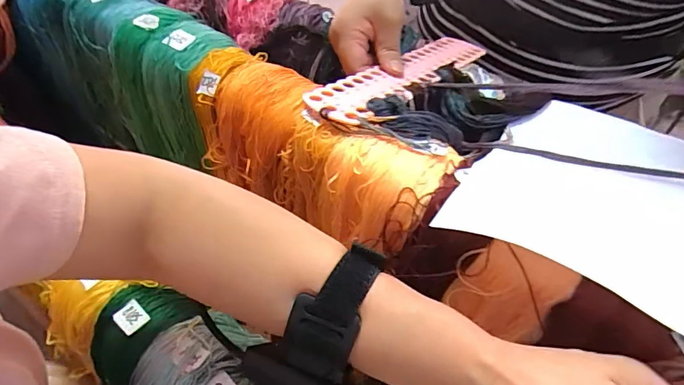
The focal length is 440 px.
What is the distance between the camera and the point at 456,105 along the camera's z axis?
453mm

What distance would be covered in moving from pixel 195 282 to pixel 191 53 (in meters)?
0.269

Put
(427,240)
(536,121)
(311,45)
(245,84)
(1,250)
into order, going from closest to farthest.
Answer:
(1,250) < (427,240) < (245,84) < (536,121) < (311,45)

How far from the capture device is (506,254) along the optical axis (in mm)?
272

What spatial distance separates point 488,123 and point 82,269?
1.179 feet

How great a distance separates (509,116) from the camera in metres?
0.431

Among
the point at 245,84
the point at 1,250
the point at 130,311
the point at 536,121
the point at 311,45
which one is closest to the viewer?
the point at 1,250

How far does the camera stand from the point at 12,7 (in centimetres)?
54.3

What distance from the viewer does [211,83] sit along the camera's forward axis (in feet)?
1.310

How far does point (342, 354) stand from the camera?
225 mm

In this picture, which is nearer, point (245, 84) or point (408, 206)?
point (408, 206)

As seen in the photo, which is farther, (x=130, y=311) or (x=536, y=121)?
(x=536, y=121)

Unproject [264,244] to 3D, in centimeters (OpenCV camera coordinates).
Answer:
(-4.0, 2.7, 22.8)

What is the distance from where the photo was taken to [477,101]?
447 millimetres

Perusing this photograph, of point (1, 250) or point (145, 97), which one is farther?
point (145, 97)

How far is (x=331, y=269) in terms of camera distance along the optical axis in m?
0.230

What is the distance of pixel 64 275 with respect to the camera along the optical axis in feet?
0.778

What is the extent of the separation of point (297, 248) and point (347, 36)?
0.270m

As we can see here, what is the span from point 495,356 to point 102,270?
210mm

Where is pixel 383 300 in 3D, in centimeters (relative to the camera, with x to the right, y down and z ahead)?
(2.1, 5.5, 22.3)

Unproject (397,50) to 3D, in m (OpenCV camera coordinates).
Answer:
(0.056, -0.143, 0.442)

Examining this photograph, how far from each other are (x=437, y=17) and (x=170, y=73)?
368 millimetres

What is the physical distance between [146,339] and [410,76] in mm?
335
